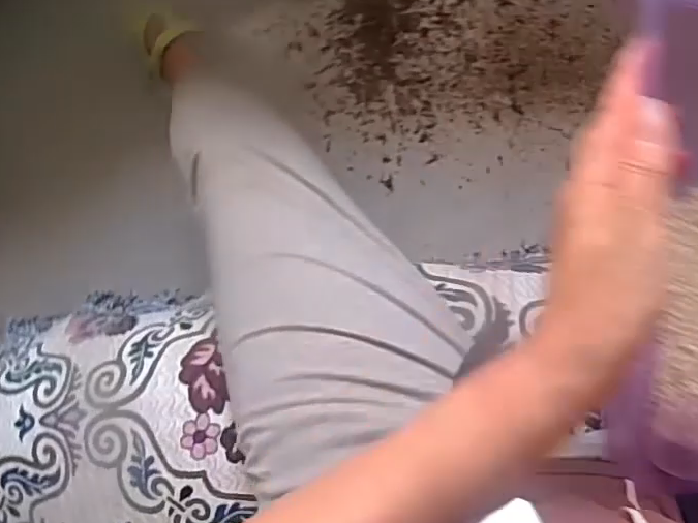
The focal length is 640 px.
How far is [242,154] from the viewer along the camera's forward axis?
1.646ft

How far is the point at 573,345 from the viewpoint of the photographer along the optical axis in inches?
8.84

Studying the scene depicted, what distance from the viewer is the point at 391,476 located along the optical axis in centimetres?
25.3

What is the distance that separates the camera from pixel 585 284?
0.739 feet

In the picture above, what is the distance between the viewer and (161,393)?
521 mm

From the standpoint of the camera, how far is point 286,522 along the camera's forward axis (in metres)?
0.270
